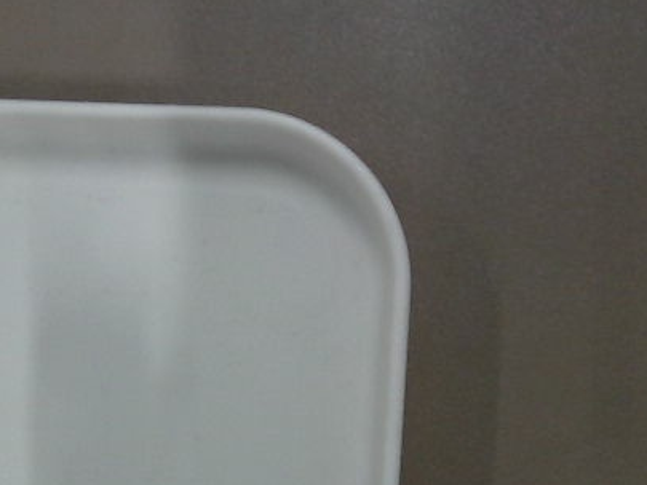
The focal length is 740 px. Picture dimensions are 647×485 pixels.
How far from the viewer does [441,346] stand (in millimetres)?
155

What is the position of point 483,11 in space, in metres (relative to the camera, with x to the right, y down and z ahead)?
(0.033, -0.048, 0.155)

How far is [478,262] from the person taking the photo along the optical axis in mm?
155

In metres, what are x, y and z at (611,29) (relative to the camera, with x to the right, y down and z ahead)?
(0.059, -0.044, 0.152)

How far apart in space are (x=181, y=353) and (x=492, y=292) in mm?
67

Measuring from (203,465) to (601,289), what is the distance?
9.1 cm

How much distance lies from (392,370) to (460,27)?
0.073 m

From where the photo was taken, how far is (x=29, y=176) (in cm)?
16.1

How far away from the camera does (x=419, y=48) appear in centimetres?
15.6

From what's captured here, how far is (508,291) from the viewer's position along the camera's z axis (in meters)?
0.154

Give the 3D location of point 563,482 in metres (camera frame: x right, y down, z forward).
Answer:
(0.050, 0.050, 0.152)

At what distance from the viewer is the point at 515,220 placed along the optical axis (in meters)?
0.154

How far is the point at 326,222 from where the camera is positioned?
154 mm

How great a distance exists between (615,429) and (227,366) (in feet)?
0.269

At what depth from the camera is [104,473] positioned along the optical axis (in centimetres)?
15.8

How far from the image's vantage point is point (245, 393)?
15.5 centimetres

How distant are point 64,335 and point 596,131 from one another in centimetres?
12.0

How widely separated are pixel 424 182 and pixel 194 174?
49 mm
